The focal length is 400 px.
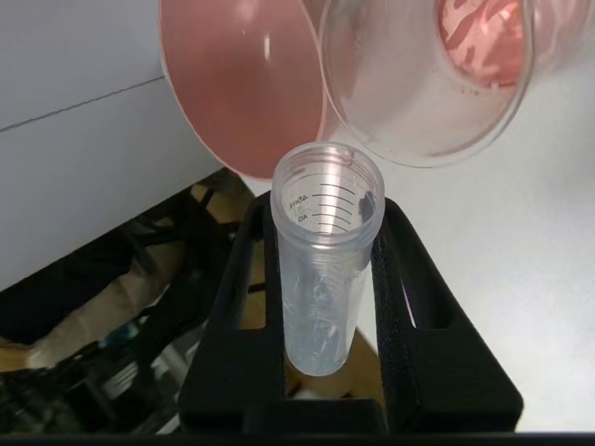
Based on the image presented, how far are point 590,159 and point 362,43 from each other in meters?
0.15

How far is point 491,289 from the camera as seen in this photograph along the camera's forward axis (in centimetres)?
30.1

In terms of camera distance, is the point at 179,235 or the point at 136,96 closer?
the point at 136,96

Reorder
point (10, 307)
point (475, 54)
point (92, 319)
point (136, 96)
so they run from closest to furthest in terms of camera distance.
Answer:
point (475, 54) → point (136, 96) → point (10, 307) → point (92, 319)

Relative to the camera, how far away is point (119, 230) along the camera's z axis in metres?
1.01

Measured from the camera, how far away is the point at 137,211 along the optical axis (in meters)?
0.76

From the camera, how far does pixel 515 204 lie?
25.5 cm

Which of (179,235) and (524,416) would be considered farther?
(179,235)

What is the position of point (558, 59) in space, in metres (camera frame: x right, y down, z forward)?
(0.132, -0.083, 0.203)

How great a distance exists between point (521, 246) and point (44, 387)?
315.1 centimetres

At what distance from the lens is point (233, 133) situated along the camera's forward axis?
309 millimetres

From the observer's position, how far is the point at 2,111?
329 mm

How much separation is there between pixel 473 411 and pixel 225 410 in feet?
0.13

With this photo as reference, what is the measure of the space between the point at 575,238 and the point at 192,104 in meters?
0.28

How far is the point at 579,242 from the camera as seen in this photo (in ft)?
0.79

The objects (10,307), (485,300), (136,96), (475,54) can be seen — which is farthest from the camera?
(10,307)

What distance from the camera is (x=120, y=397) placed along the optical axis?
260.2cm

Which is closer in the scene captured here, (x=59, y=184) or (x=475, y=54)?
(x=475, y=54)

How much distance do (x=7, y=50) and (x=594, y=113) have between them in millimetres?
380

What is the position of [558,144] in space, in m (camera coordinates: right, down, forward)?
(0.144, -0.044, 0.222)

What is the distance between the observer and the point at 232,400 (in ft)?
0.22

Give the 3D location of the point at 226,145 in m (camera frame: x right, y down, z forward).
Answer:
(-0.054, -0.059, 0.304)

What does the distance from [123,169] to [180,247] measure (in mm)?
610
